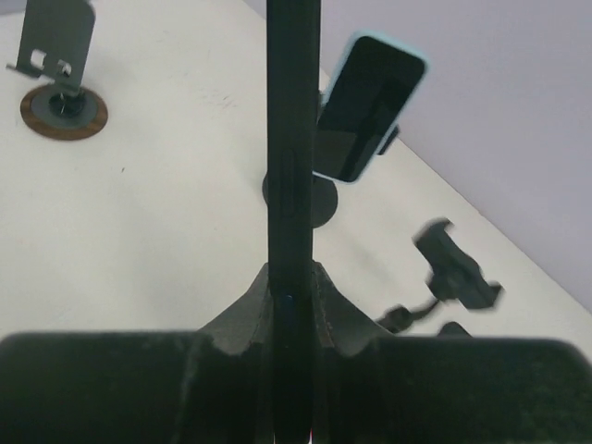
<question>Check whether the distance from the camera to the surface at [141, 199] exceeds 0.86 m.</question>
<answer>No</answer>
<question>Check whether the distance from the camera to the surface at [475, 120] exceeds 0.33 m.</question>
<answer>Yes</answer>
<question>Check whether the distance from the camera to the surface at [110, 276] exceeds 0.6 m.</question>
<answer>No</answer>
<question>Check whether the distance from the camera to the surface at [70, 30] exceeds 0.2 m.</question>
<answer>Yes</answer>
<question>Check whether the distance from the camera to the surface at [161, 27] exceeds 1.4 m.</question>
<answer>No</answer>
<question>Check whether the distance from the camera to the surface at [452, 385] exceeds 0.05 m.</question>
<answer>No</answer>
